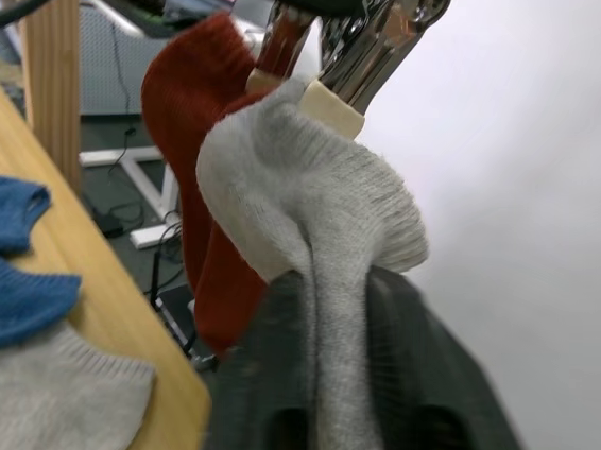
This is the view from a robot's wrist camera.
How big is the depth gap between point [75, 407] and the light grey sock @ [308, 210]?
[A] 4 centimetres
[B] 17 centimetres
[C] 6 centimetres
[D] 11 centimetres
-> D
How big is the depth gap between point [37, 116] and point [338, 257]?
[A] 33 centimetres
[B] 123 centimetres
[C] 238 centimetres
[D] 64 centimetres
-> A
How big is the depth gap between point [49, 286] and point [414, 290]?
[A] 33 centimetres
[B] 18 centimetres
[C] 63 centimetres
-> B
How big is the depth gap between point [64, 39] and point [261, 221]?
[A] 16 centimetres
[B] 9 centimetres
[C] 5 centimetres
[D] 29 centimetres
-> D
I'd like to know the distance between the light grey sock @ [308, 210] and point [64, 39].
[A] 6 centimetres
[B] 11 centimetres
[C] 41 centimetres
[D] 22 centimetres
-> C
